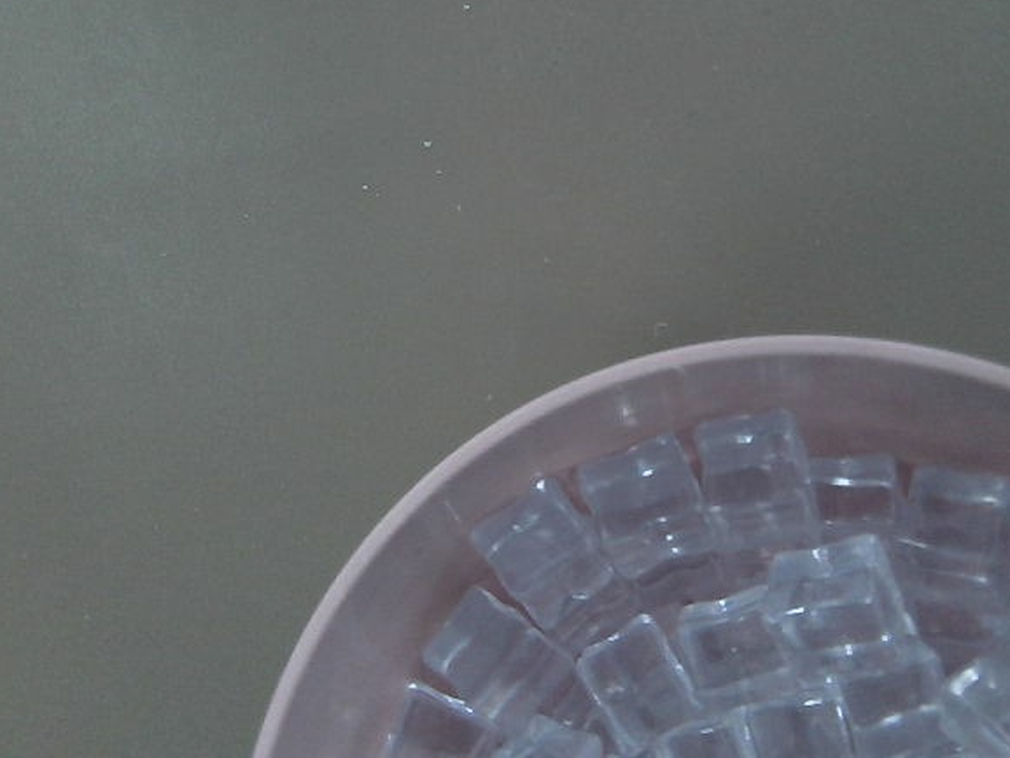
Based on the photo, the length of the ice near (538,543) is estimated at 3.7 centimetres.
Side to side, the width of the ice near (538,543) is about 2.2 centimetres.
